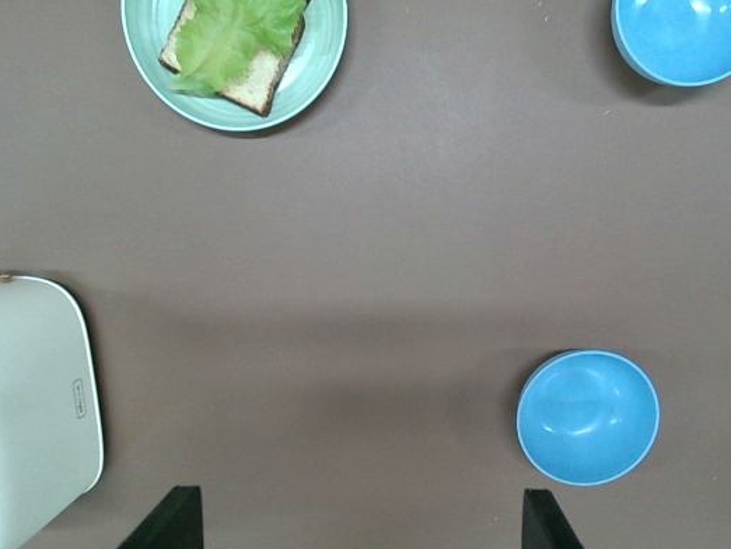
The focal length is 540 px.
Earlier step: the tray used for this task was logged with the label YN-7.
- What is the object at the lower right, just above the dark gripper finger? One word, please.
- Bowl
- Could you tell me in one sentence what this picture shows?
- A gripper's dark fingers reach over a grey-brown surface holding two blue bowls, a pale green plate with lettuce on bread, and a partly visible white object with rounded corners.
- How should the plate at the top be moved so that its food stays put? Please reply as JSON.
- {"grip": "hold the rim, clear of the food", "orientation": "keep it level", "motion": "lift and move slowly"}
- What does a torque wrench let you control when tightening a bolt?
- The tightening torque applied
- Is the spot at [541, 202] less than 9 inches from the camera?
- No.
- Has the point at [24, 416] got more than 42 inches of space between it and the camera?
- No.
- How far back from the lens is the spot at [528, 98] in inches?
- Its depth is about 19.8 inches.
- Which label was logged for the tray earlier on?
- The tray was logged with the label YN-7.
